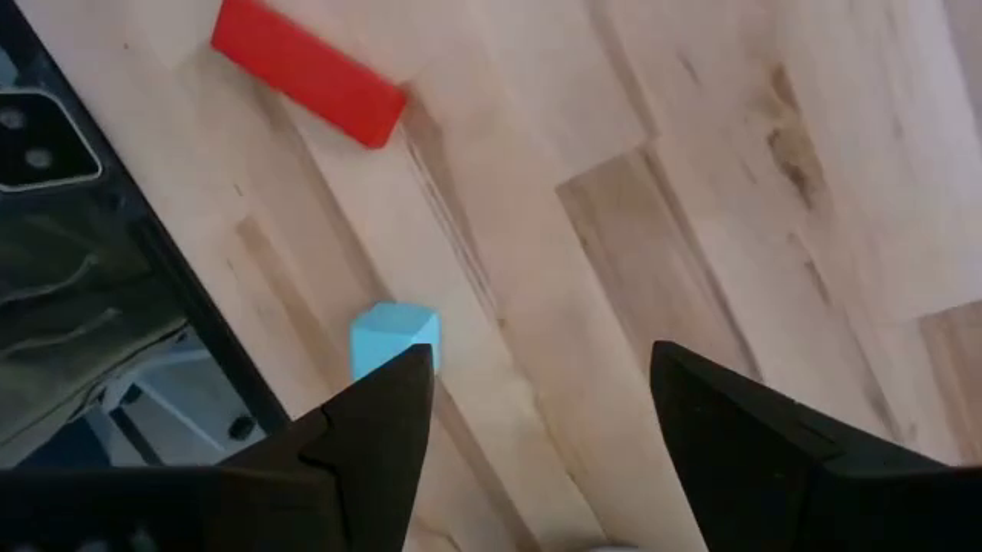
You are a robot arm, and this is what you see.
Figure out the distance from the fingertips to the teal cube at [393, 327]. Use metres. 0.111 metres
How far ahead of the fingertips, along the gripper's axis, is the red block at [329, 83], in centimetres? 11.1 centimetres
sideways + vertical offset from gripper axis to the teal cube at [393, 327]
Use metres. 0.055 metres to the left / 0.036 metres down
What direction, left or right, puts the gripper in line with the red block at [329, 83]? left
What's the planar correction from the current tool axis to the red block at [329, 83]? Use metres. 0.077 metres to the left / 0.059 metres up
